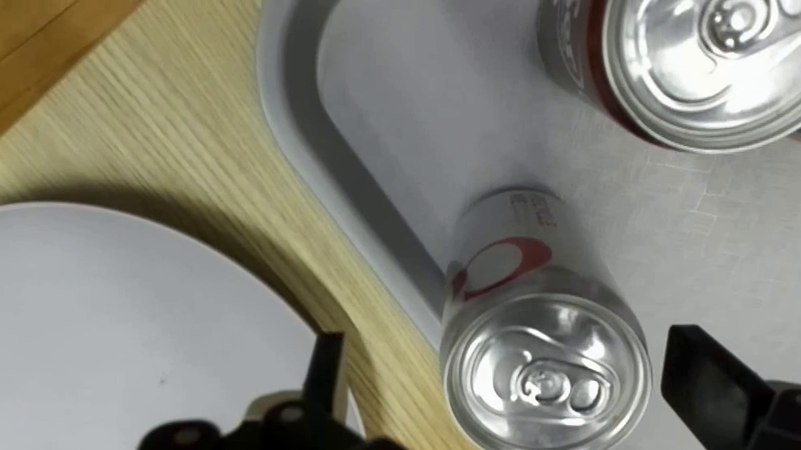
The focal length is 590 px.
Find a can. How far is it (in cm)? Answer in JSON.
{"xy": [546, 367], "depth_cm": 15.6}
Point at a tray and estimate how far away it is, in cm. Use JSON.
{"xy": [751, 240], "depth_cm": 24.1}
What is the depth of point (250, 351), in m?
0.287
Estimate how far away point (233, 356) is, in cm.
29.0
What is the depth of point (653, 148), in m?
0.231
